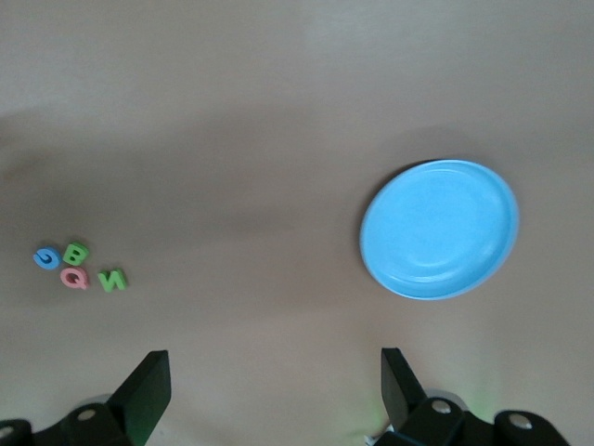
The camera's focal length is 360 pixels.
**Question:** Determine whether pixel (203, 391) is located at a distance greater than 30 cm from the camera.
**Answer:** yes

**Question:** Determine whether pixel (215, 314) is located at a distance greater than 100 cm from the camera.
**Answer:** no

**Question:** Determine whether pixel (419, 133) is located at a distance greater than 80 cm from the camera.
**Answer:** no

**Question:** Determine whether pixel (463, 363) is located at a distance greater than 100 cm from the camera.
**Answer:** no

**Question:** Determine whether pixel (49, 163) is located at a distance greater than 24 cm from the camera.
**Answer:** yes

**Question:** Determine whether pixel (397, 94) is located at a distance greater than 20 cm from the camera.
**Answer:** yes

